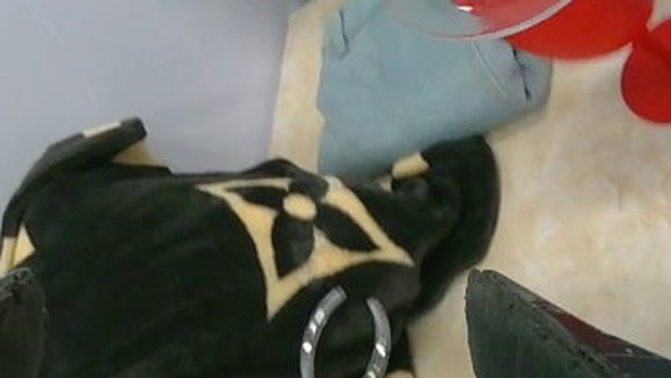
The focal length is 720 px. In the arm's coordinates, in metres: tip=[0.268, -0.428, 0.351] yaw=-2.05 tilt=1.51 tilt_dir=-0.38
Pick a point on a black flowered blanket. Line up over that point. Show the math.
Black flowered blanket: pixel (182, 279)
Spot straight below the gripper: right of the image
Gap right in the image ≈ -0.278 m
Gap up in the image ≈ 0.155 m
Image right, in the arm's axes = (cos(yaw), sin(yaw)) = (cos(-2.05), sin(-2.05)) = (-0.461, -0.887)
Image up, in the arm's axes = (-sin(yaw), cos(yaw)) = (0.887, -0.461)
Move = gap right * image right + gap up * image up = -0.278 * (-0.461, -0.887) + 0.155 * (0.887, -0.461) = (0.266, 0.175) m
Goal = tip + move = (0.268, -0.428) + (0.266, 0.175) = (0.534, -0.253) m
Distance to move = sqrt(0.266^2 + 0.175^2) = 0.318 m
Lined up before the move (within 0.02 m)? 0.318 >= 0.02, so no
